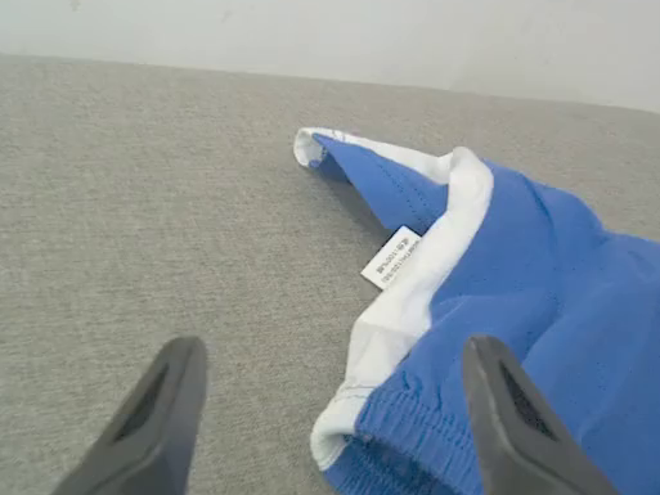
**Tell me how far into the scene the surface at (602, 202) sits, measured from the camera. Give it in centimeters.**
The depth is 40.2 centimeters.

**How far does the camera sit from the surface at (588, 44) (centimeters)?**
Estimated at 66.8 centimeters.

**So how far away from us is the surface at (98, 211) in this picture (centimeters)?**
The depth is 25.0 centimeters.

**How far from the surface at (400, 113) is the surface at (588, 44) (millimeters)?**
I get 354 millimeters.

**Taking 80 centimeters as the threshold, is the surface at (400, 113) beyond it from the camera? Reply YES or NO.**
NO.

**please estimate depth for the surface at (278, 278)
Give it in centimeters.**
It's roughly 24.6 centimeters from the lens.

